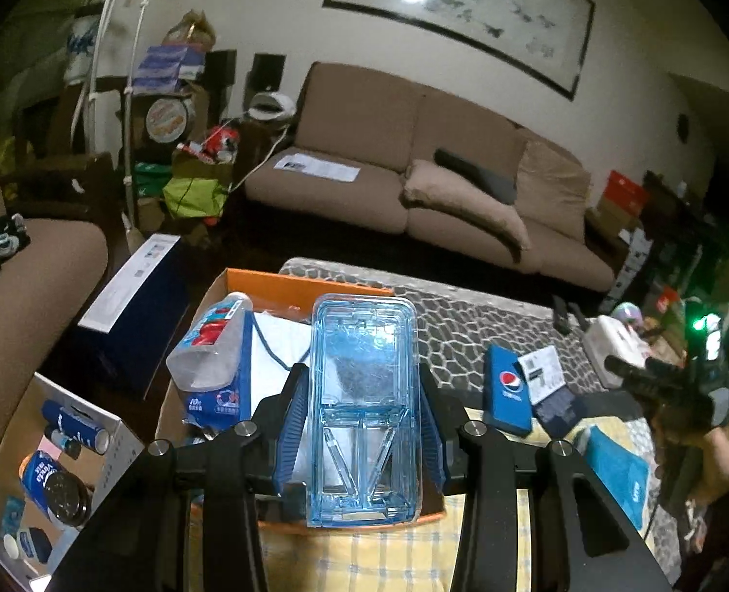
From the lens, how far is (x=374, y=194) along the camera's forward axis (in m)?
1.03

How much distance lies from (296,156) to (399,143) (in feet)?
1.79

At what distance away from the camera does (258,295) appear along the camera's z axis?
0.38 meters

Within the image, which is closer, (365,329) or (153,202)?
(365,329)

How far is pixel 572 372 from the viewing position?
1.709ft

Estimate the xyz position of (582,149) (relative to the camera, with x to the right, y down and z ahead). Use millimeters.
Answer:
(1572, -1046, 1537)

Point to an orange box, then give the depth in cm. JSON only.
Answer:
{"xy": [308, 286], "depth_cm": 38.8}

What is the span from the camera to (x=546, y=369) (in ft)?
1.57

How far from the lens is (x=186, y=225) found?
3.629ft

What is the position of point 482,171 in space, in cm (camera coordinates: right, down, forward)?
(44.7, -46.8, 100.1)

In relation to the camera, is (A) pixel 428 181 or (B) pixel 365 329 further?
(A) pixel 428 181

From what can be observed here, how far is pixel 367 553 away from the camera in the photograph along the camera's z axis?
0.22 m

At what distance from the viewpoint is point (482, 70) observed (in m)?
1.30

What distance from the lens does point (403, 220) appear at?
1.04 m

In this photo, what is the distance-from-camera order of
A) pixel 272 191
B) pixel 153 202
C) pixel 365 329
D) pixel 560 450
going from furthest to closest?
pixel 153 202 → pixel 272 191 → pixel 365 329 → pixel 560 450

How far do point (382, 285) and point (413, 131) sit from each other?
1.15 meters

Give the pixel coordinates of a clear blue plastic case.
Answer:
(362, 410)

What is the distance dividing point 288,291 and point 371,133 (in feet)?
4.16

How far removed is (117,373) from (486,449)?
0.79 meters
